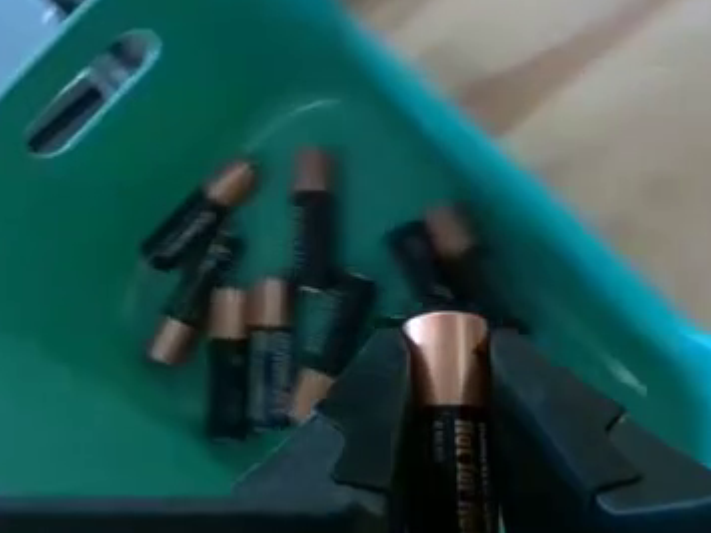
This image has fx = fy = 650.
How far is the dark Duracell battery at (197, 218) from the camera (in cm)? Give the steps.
True size ~ 4.9 cm
Edges: (152, 264), (251, 165)
Apparent size = sqrt((251 - 152)**2 + (264 - 165)**2) = 140 px
Distance from the camera = focal length * true size / apparent size = 650 * 4.9 / 140 = 22.8 cm
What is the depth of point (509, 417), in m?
0.08
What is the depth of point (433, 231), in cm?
20.7
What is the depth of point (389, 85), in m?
0.19
